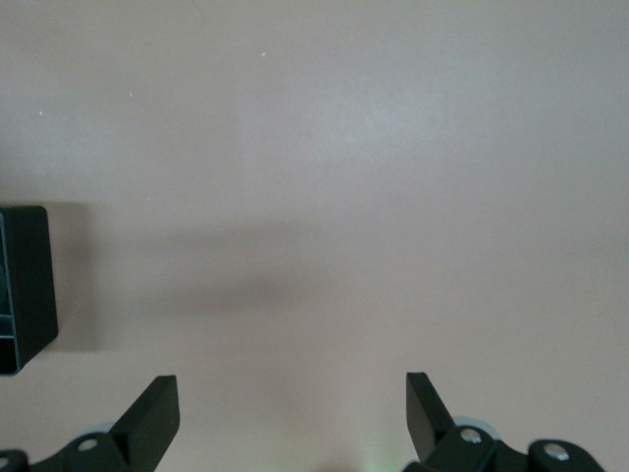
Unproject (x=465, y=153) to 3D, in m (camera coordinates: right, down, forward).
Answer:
(0.231, -0.126, 0.589)

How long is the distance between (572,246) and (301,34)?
21.00 inches

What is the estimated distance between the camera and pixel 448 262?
0.619 metres

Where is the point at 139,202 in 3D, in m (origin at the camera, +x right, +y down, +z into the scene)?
(-0.271, -0.052, 0.604)

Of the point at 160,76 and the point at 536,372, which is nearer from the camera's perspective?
the point at 160,76

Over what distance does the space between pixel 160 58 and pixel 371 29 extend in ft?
1.019

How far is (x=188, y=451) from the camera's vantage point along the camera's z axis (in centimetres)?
68.1

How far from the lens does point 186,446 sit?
67.9cm

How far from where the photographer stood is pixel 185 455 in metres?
0.682

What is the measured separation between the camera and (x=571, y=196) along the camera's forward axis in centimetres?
59.9

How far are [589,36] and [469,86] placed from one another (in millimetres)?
183

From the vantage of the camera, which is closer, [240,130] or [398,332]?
[240,130]

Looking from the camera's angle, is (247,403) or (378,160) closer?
(378,160)

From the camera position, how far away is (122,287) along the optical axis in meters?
0.628

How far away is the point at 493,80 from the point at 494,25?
0.249 feet

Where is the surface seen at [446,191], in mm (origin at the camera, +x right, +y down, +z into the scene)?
(205, -69, 599)

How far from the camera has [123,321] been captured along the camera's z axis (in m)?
0.638

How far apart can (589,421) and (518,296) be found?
0.273 m

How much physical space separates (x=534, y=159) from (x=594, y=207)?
128 millimetres

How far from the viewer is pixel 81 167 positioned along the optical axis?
59.4 centimetres

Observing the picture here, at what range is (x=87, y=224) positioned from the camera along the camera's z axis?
2.000ft
